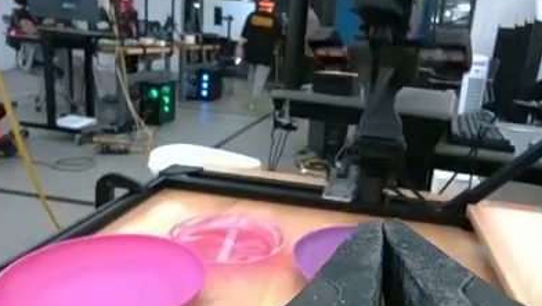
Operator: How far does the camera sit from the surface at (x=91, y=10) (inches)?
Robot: 173.6 inches
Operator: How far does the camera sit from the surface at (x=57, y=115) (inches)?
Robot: 191.4 inches
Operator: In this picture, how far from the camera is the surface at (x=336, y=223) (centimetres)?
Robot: 71.2 centimetres
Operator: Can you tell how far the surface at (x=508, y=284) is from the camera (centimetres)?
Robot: 44.8 centimetres
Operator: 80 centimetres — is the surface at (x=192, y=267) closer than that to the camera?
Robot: Yes
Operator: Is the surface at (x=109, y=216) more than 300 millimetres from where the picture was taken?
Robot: Yes
